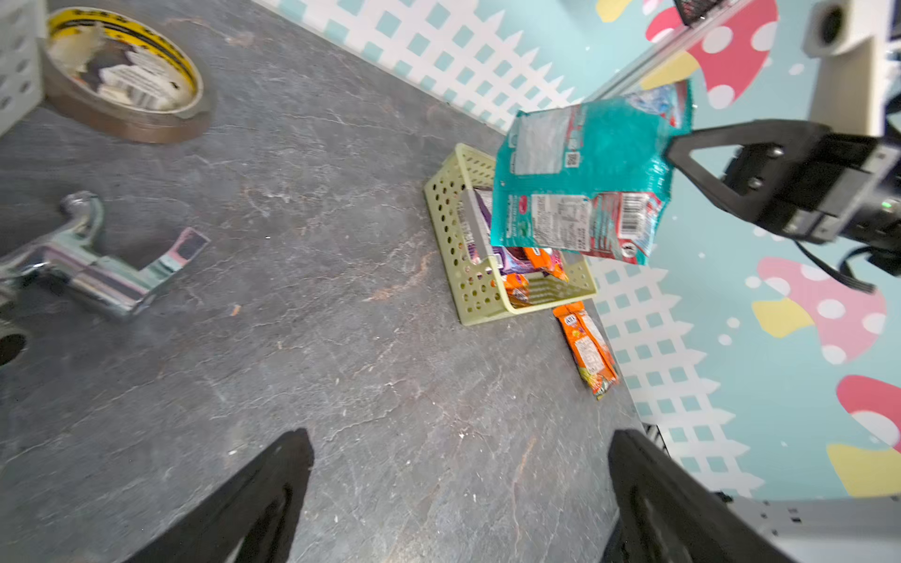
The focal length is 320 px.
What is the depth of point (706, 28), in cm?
65.3
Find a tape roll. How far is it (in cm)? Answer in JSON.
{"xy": [123, 116], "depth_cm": 21.1}
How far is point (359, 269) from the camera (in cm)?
32.3
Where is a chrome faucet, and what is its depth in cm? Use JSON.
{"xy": [120, 288], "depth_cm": 17.6}
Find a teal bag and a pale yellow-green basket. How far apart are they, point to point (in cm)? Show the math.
Teal bag: pixel (583, 174), depth ≈ 27.6 cm
Pale yellow-green basket: pixel (483, 303), depth ≈ 36.8 cm
Difference in the image plane ≈ 13.9 cm
Depth difference = 36.8 − 27.6 = 9.2 cm
Straight-line distance = √(difference in the image plane² + depth difference²) = √(13.9² + 9.2²) = 16.7 cm
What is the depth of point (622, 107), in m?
0.257
